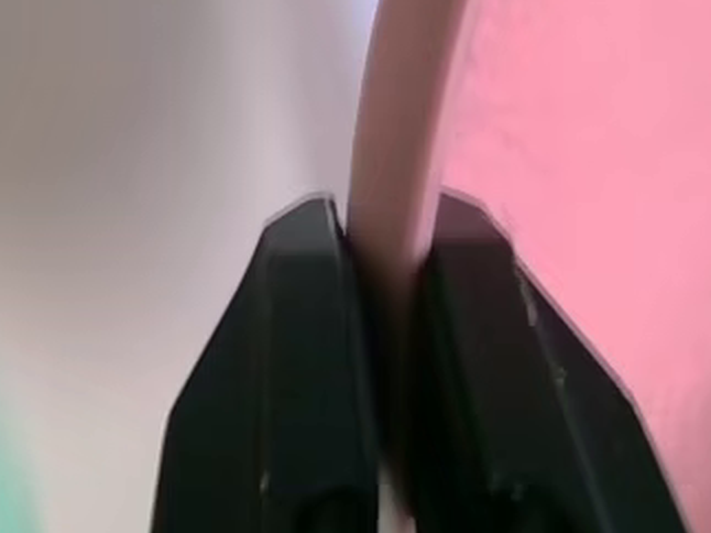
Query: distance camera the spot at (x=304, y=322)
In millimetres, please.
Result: 70 millimetres
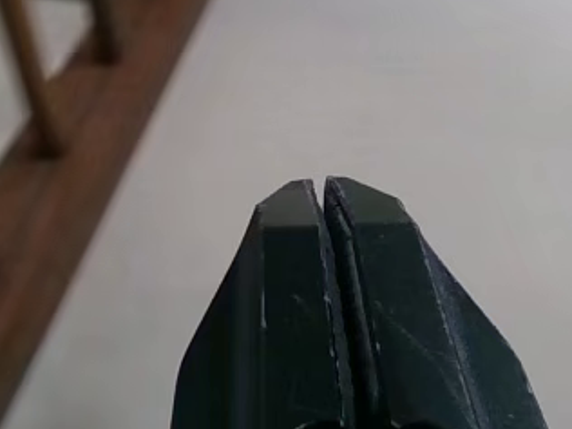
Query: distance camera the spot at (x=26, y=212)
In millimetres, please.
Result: 160 millimetres
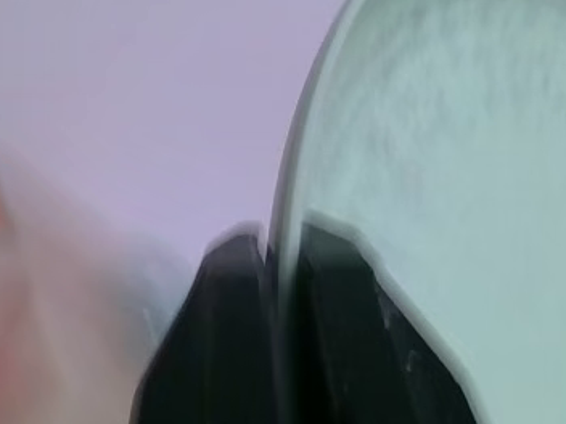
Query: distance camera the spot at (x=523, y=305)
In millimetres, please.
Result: 140 millimetres
